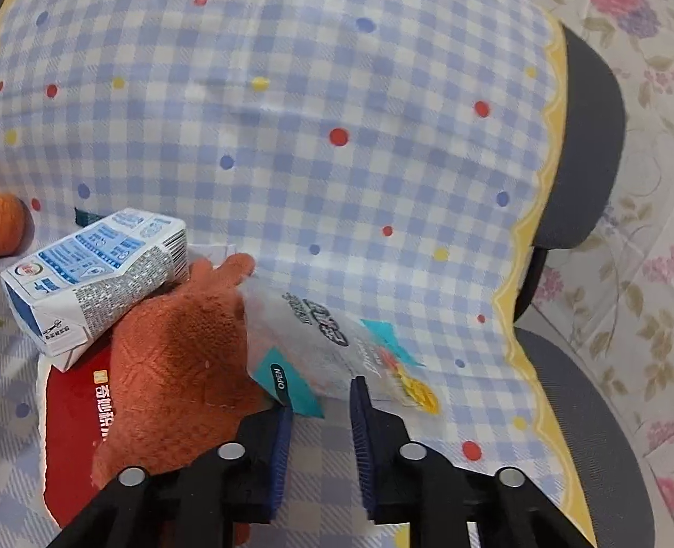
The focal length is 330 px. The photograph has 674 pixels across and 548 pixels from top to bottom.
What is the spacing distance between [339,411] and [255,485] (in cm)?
12.0

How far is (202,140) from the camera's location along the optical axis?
0.225 m

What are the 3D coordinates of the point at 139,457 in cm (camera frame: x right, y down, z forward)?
(-7.2, 6.5, 9.0)

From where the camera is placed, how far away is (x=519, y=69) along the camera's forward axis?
229mm

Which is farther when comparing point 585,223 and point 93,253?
point 585,223

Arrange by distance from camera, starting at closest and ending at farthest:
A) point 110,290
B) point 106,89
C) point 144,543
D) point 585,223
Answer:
point 144,543 < point 110,290 < point 106,89 < point 585,223

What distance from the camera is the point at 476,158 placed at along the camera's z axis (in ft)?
0.849

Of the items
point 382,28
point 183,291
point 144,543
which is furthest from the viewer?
point 382,28

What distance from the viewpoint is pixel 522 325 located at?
488 millimetres

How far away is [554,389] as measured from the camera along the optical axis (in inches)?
9.51

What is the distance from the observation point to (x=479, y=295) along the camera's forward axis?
0.307 m

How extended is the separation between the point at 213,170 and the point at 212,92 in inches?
2.53

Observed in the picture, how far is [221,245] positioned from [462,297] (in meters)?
0.230

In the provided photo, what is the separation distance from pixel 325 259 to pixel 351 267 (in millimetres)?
24

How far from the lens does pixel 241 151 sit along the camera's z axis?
0.238 metres

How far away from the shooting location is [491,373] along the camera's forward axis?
0.799 feet

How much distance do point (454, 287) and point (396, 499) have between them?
265mm

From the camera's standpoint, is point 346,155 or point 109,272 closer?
point 109,272

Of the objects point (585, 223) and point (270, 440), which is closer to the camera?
point (270, 440)

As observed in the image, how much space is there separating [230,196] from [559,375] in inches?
13.61

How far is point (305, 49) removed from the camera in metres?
0.208

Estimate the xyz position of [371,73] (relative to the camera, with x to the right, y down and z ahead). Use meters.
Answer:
(0.029, -0.157, 0.223)

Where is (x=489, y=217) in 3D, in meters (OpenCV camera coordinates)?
(0.143, -0.056, 0.284)
